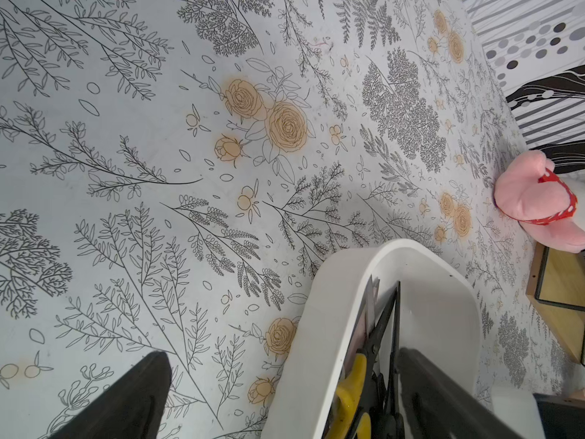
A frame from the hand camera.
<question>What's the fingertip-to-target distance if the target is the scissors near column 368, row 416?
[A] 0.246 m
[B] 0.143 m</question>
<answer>B</answer>
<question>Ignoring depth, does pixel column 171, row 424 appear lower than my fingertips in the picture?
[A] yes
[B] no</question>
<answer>A</answer>
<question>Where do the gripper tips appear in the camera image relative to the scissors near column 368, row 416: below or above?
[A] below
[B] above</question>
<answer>B</answer>
